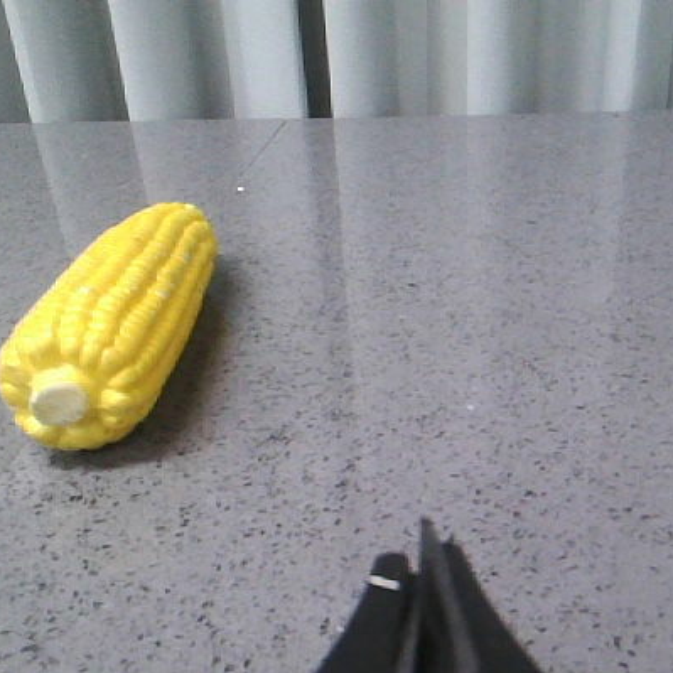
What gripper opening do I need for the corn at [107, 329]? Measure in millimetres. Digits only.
52
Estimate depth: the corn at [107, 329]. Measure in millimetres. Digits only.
257
